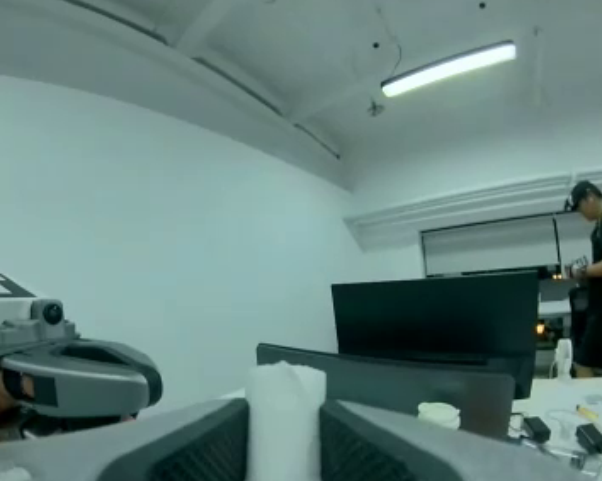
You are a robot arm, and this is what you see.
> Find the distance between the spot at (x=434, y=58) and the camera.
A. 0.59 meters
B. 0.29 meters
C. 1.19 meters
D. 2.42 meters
D
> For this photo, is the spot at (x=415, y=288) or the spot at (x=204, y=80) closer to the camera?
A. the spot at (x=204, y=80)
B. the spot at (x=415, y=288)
B
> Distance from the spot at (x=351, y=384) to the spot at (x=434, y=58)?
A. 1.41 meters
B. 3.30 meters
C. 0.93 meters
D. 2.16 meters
B
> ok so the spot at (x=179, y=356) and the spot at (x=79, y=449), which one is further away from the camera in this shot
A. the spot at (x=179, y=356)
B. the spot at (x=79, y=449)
A
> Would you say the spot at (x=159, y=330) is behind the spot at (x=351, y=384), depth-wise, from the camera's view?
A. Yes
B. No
A
